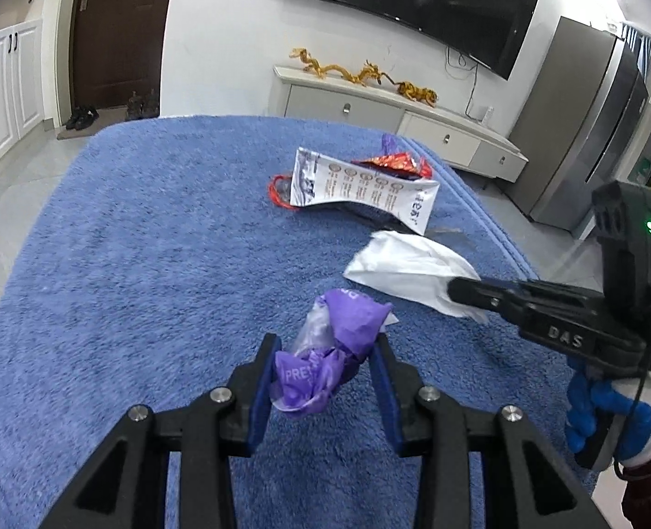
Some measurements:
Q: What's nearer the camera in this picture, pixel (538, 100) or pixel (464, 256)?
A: pixel (464, 256)
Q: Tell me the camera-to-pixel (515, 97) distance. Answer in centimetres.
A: 152.3 centimeters
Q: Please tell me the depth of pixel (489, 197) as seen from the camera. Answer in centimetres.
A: 176.1 centimeters
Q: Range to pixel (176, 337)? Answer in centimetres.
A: 15.4 centimeters
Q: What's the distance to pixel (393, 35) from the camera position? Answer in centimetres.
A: 113.1 centimeters
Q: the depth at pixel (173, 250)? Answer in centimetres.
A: 19.8 centimeters
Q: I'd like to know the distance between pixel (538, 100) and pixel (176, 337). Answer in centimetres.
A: 251.8 centimeters
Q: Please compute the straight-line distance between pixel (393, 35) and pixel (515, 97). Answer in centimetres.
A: 114.7 centimeters
